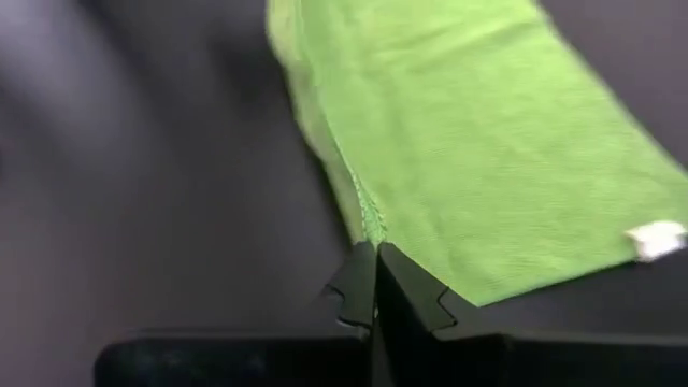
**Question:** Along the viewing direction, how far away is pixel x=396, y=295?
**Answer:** I'd estimate 7.9 centimetres.

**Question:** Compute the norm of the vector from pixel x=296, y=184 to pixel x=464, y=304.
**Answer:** roughly 18.2 centimetres

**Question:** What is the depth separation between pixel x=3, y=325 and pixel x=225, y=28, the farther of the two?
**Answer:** I'd say 10.7 centimetres.

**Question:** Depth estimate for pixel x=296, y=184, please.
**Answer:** Its depth is about 23.8 centimetres.

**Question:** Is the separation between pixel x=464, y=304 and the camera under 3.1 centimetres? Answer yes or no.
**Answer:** No.

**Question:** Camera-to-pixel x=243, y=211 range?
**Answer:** Roughly 23.4 centimetres.

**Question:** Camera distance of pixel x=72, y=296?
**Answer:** It's 21.9 centimetres away.

